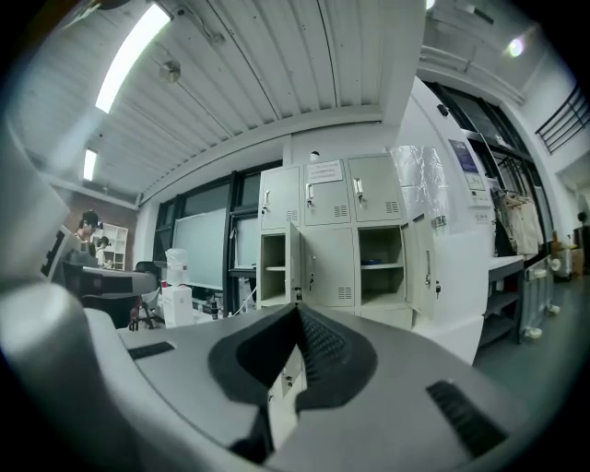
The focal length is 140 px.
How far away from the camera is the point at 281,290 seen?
110.3 cm

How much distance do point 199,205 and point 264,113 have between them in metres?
1.993

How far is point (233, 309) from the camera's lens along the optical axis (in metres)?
1.761

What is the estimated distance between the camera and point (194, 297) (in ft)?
6.769

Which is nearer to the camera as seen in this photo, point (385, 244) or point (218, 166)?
point (385, 244)

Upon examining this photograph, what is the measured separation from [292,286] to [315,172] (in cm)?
69.3

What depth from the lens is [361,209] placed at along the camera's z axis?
0.730 metres

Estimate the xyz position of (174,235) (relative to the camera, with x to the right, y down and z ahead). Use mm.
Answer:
(-2609, -27, 2391)

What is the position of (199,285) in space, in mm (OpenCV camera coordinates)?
(-1647, 814, 1988)

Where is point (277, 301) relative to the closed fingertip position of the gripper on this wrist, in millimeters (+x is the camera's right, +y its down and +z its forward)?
(-112, 336, 678)

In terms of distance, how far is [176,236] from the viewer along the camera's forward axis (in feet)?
7.800

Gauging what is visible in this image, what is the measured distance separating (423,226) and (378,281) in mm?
676

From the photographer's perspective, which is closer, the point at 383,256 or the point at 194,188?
the point at 383,256

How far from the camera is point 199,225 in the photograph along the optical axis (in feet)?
7.145

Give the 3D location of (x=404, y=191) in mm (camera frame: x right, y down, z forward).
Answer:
(633, -271, 692)

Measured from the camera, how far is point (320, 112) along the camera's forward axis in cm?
132.4

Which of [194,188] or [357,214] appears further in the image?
[194,188]

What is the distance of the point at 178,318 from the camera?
1.210 m

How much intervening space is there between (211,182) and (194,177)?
0.318m

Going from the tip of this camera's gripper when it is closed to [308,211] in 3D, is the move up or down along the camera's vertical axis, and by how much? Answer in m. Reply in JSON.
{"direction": "up", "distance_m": 0.203}

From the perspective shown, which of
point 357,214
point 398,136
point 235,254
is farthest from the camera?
point 235,254

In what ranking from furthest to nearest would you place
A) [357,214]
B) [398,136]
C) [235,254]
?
[235,254] > [398,136] > [357,214]

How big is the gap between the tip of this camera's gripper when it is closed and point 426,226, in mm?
619

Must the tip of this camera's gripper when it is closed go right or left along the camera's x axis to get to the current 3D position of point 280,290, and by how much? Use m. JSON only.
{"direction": "left", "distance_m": 0.132}

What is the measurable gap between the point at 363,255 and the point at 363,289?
0.272 m

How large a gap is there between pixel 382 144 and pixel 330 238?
1.289 metres

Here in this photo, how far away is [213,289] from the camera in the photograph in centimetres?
190.0
